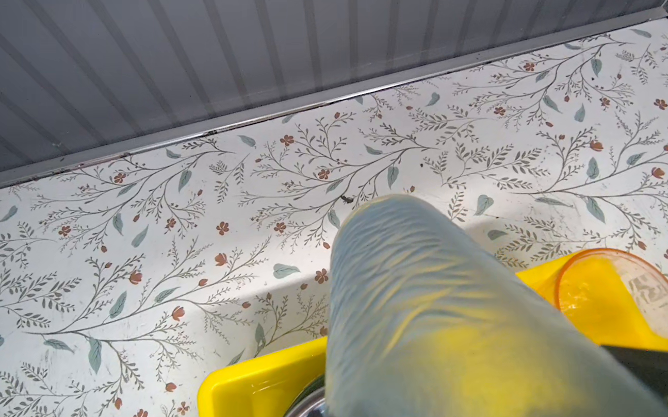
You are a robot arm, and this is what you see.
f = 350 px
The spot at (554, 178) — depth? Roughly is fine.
44 cm
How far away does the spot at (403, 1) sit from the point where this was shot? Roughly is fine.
47 cm
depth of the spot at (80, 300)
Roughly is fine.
42 cm
